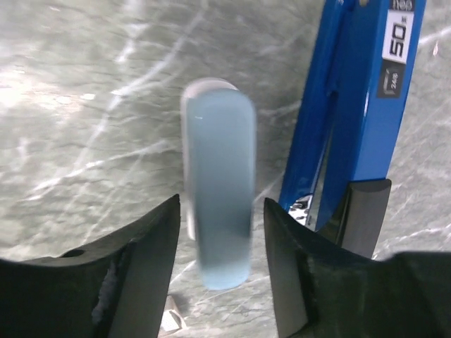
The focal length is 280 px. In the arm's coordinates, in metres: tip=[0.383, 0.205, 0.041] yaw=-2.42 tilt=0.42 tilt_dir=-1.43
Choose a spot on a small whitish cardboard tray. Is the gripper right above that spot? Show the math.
Small whitish cardboard tray: at (173, 323)
Going straight down, the gripper lands at: (220, 202)
Gap right in the image ~ -0.038 m
Gap up in the image ~ -0.126 m
Image right, in the arm's axes = (cos(yaw), sin(yaw)) = (cos(-2.42), sin(-2.42)) = (-0.751, -0.661)
Image up, in the arm's axes = (-sin(yaw), cos(yaw)) = (0.661, -0.751)
Move = gap right * image right + gap up * image up = -0.038 * (-0.751, -0.661) + (-0.126) * (0.661, -0.751) = (-0.055, 0.120) m
New position = tip + move = (0.383, 0.205) + (-0.055, 0.120) = (0.328, 0.325) m
Length of the move = sqrt((-0.055)**2 + 0.120**2) = 0.132 m
Lined up (within 0.02 m)? 0.132 >= 0.02, so no
